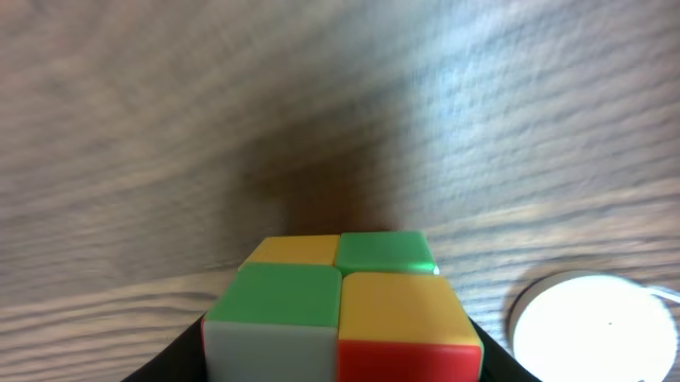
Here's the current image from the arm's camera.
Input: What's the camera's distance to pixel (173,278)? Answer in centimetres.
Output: 14.4 centimetres, roughly.
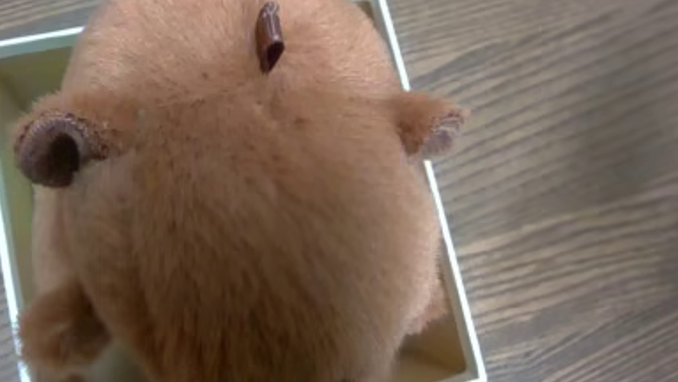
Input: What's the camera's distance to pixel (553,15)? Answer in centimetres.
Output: 41.5 centimetres, roughly.
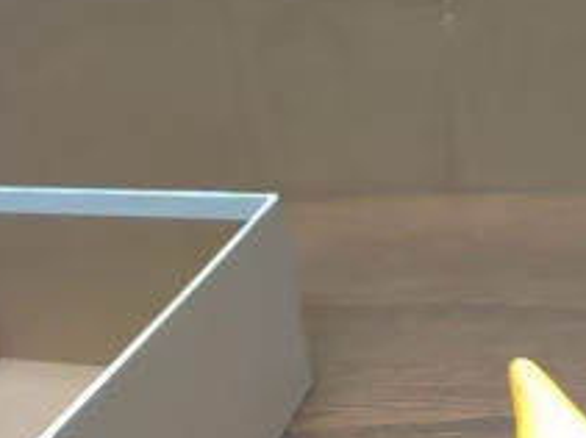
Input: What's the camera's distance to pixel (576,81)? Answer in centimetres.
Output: 57.4 centimetres, roughly.
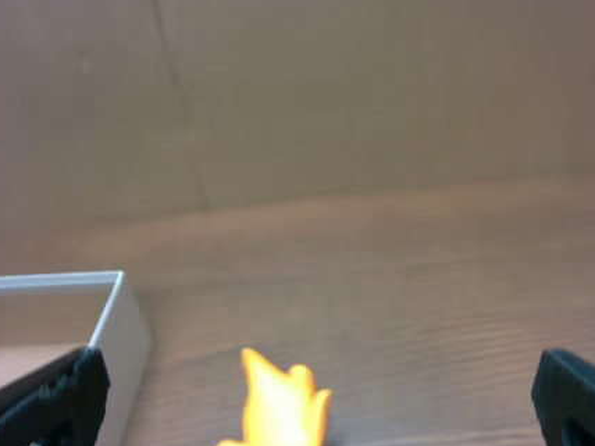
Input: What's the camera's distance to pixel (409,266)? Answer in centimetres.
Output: 54.6 centimetres, roughly.
